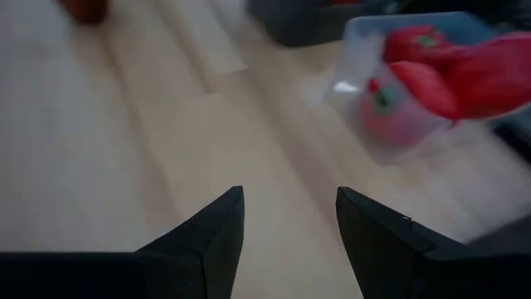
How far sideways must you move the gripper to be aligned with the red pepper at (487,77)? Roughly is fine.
right 7 inches
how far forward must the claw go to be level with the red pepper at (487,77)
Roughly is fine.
6 inches
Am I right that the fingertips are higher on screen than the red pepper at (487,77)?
no
